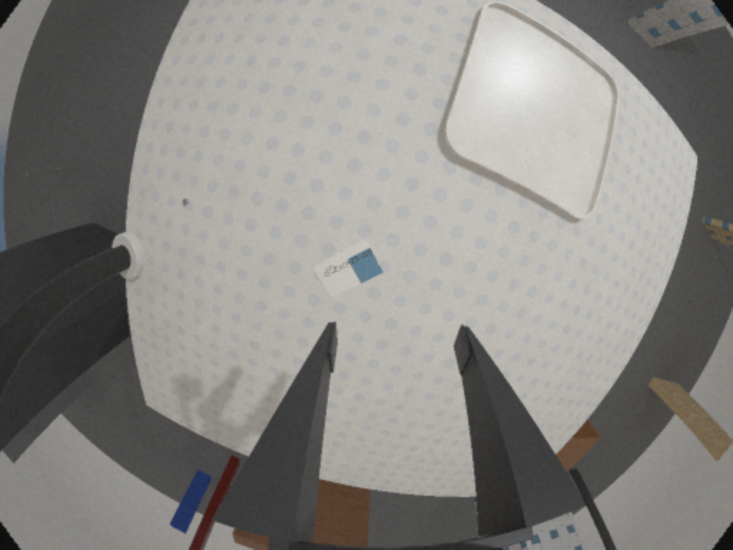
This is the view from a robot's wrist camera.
The range from the camera to the spot at (x=580, y=99) is 0.278 meters.
The camera sees the tray located at (x=534, y=111) at a depth of 0.296 meters.
From where the picture was taken, the spot at (x=360, y=152) is about 0.336 meters away.
